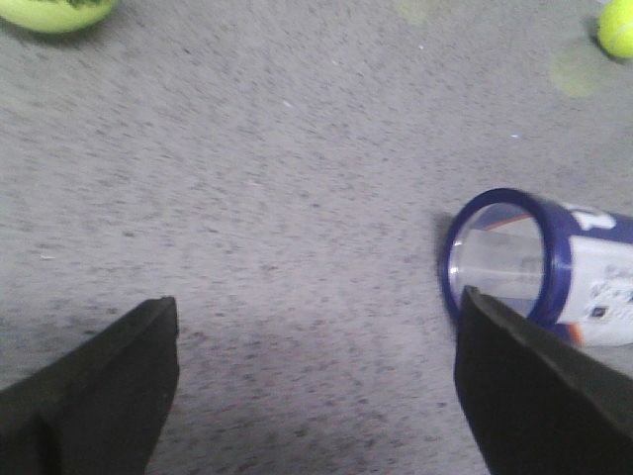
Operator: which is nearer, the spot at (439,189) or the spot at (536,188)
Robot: Closer: the spot at (439,189)
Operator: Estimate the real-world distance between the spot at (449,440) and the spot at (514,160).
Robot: Roughly 213 mm.
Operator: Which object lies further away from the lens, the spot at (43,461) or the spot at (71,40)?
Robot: The spot at (71,40) is the farther one.
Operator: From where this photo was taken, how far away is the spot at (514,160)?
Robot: That's 361 mm.
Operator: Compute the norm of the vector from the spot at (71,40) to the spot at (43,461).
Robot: About 228 mm, straight-line.
